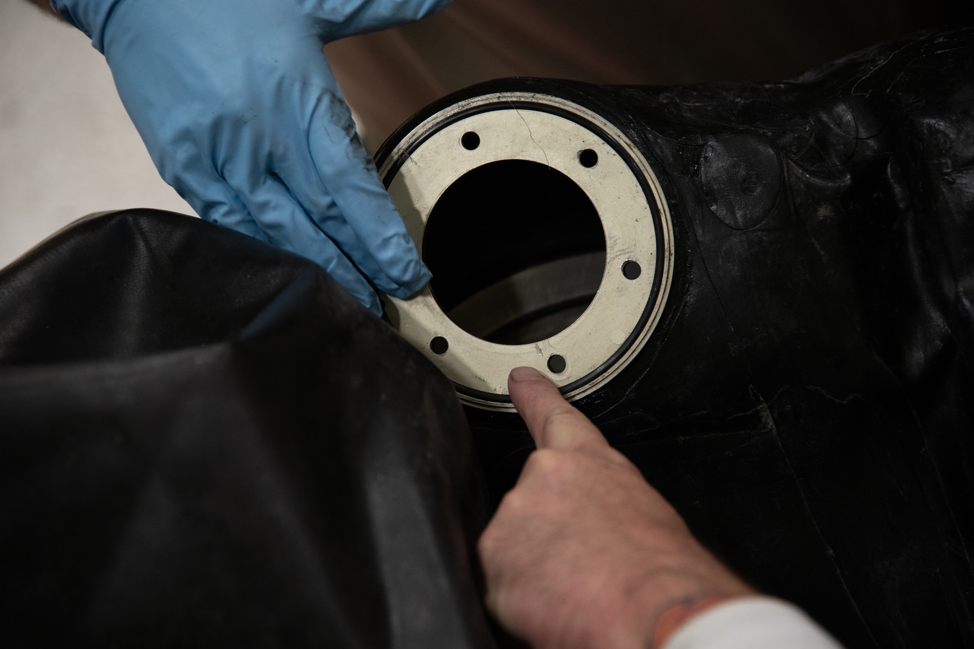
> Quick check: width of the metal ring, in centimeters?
19.0 cm
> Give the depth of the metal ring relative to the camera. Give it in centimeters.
49.1 cm
